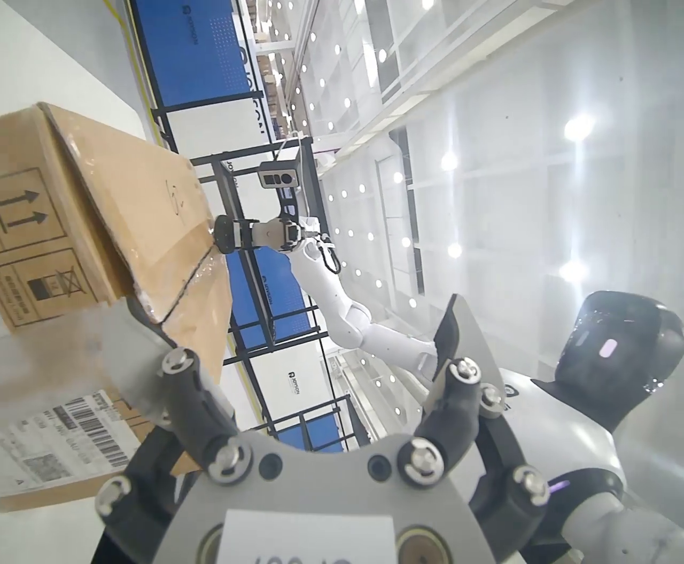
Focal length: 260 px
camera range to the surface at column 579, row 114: 3.362 metres
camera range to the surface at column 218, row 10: 2.370 metres
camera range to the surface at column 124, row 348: 0.077 metres
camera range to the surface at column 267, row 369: 3.361 metres
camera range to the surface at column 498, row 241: 4.523 metres
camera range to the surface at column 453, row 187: 4.711 metres
